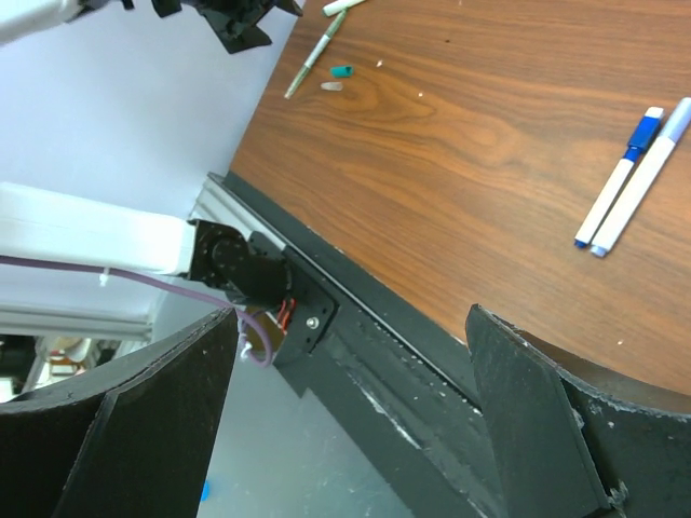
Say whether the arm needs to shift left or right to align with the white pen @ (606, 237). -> Right.
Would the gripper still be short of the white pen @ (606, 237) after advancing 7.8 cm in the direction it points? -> Yep.
